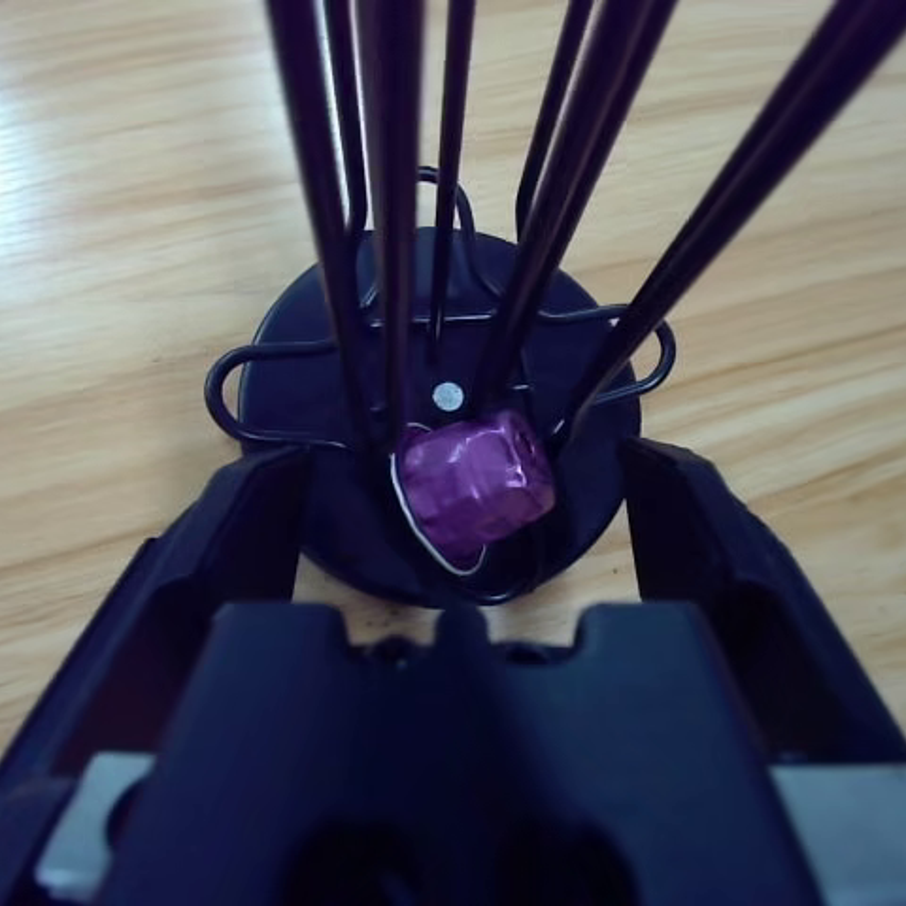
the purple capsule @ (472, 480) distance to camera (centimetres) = 11.4
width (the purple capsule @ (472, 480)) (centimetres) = 3.1
